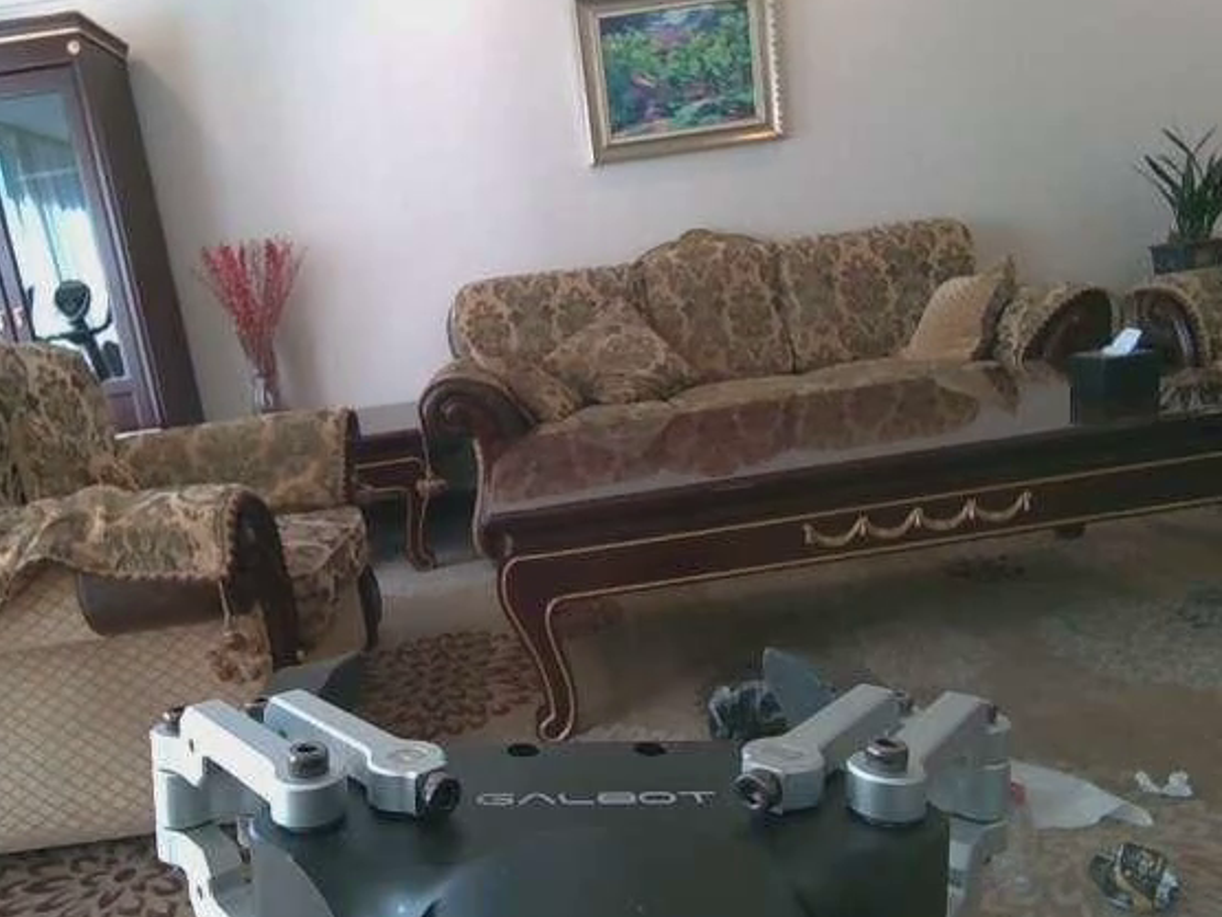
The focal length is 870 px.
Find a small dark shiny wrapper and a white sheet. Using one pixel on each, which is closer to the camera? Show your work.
Small dark shiny wrapper: pixel (1132, 874), depth ≈ 117.0 cm
White sheet: pixel (1075, 797), depth ≈ 137.2 cm
Depths: 117.0 < 137.2
Answer: small dark shiny wrapper
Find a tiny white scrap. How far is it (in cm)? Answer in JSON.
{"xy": [1161, 783], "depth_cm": 138.9}
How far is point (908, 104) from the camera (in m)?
3.529
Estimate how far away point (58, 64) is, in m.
3.021
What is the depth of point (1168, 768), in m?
1.423
